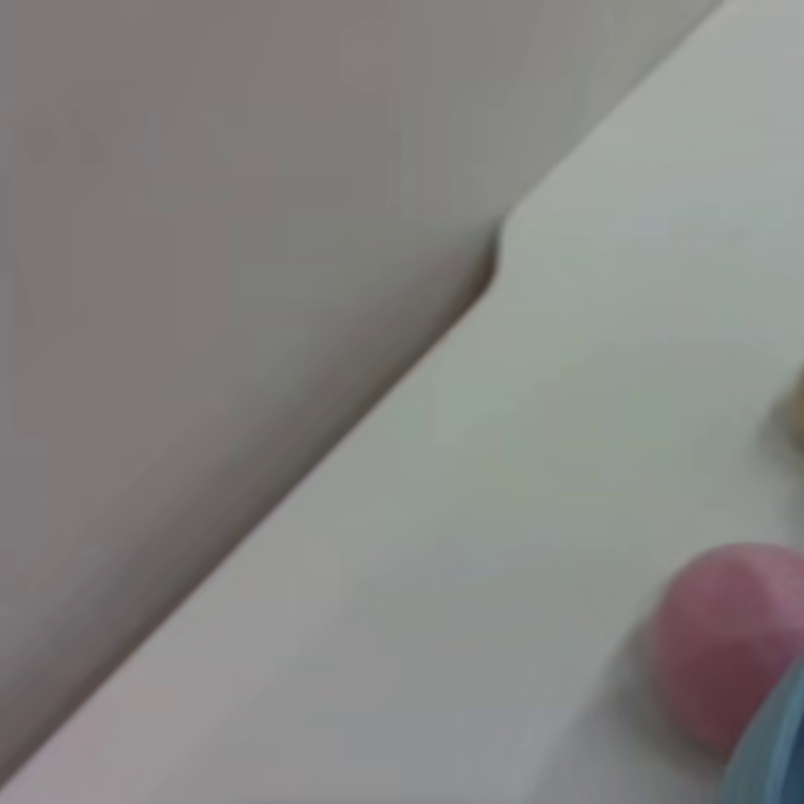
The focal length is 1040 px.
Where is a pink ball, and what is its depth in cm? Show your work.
Location: (744, 611)
Opposite edges: (667, 708), (791, 551)
Size in pixels = √((791 - 667)² + (708 - 551)²) = 200 px
True size ≈ 6.0 cm
Depth = focal length × true size / size in pixels = 1040 × 6.0 / 200 = 31.2 cm
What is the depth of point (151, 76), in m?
0.297
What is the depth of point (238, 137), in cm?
33.4
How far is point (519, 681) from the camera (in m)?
0.337
